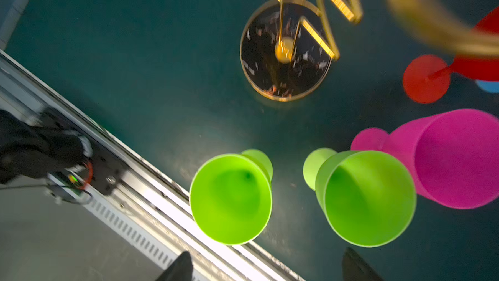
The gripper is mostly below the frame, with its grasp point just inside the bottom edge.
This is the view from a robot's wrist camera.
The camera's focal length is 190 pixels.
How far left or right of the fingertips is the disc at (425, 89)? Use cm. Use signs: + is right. +27.8
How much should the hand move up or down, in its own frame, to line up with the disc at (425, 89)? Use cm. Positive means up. +3.4
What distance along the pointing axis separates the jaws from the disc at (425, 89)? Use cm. 26.3
